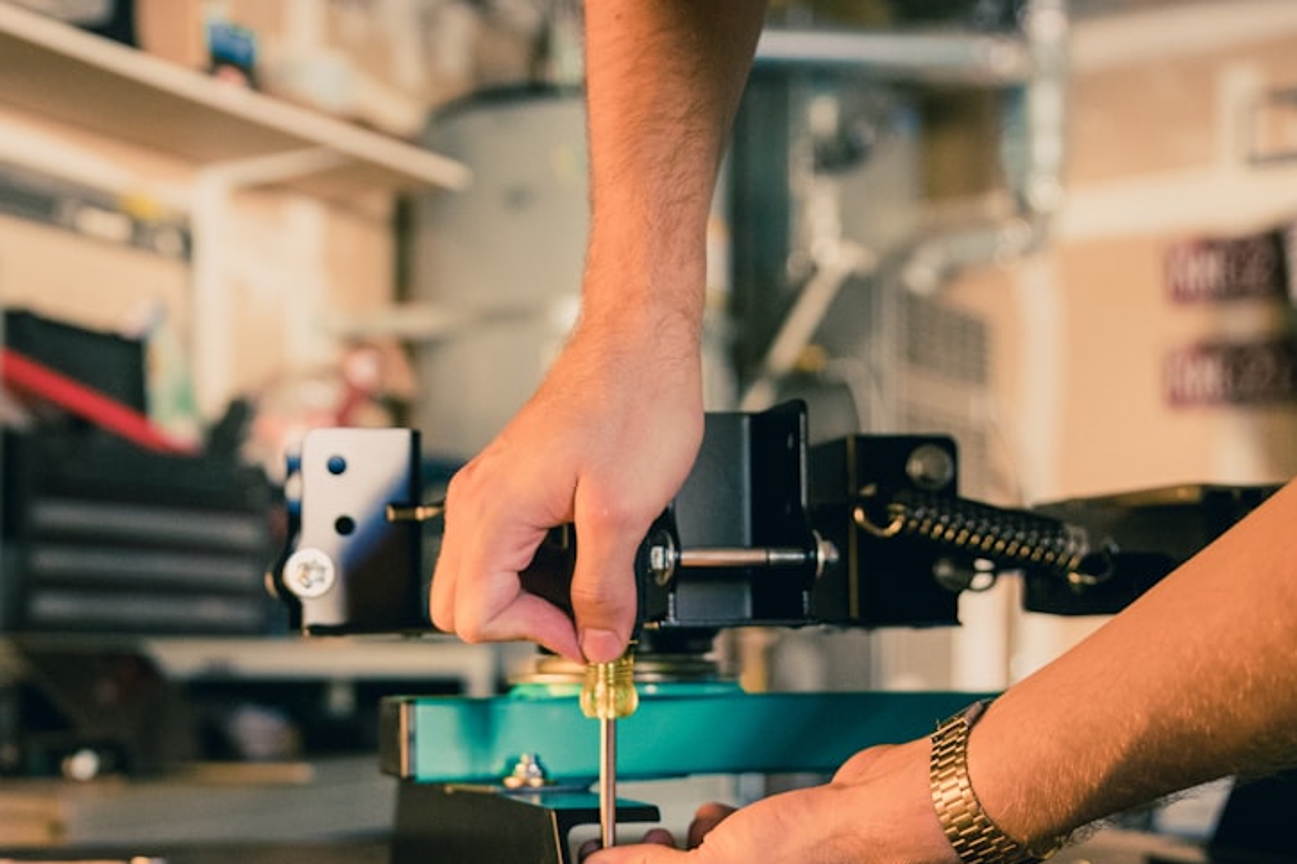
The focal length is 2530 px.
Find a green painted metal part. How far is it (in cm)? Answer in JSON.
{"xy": [653, 730], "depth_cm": 107.9}
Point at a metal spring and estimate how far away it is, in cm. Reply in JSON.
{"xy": [993, 535], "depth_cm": 104.0}
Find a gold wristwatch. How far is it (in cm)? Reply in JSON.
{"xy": [968, 809], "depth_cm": 86.1}
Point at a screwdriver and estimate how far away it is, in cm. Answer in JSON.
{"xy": [605, 712], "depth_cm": 95.2}
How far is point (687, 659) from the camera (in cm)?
112.5
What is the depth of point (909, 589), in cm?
108.5
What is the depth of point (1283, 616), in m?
0.782
